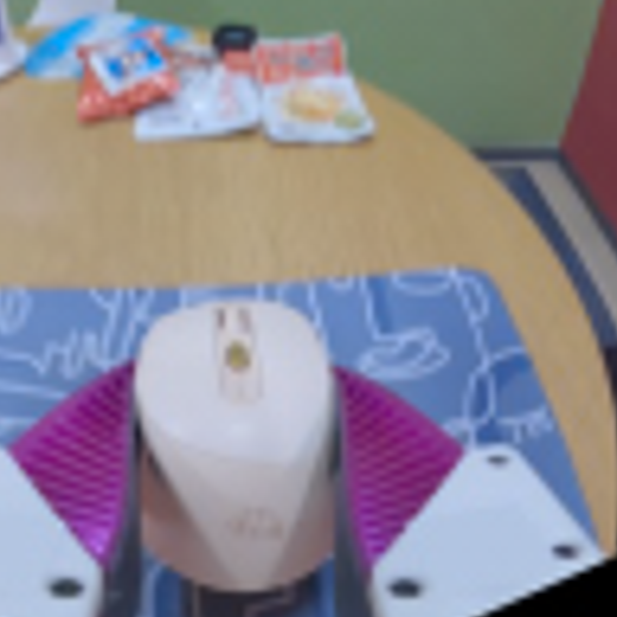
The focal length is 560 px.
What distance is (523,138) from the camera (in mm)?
1619

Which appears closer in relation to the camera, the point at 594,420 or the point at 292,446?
the point at 292,446

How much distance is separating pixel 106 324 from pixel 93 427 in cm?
17.7

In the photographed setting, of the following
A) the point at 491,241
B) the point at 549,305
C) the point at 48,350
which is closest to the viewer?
the point at 48,350

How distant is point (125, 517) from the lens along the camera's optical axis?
3.75 inches

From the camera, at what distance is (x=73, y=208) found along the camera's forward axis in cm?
34.3

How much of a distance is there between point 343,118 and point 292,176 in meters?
0.082

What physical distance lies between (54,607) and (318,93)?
0.447 meters

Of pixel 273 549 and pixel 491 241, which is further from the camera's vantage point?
pixel 491 241

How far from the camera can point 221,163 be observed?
38.6 centimetres

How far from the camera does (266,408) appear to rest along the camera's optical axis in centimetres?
13.1

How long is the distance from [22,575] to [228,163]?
0.348 metres

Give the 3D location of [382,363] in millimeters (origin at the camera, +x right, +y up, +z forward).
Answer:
(38, -29, 291)

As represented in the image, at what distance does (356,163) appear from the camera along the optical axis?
1.313 ft

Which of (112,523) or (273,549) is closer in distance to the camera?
(112,523)

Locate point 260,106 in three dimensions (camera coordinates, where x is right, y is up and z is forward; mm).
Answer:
(-37, 162, 432)

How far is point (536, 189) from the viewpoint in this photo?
5.212 ft

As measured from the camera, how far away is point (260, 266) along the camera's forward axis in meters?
0.329

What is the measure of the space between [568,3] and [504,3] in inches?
8.30

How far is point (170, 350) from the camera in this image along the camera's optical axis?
14.0 cm

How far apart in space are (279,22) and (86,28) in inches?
32.70

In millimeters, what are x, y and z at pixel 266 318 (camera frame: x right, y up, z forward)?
(-11, -3, 152)

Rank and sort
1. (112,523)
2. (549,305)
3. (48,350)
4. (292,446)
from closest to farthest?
(112,523) < (292,446) < (48,350) < (549,305)
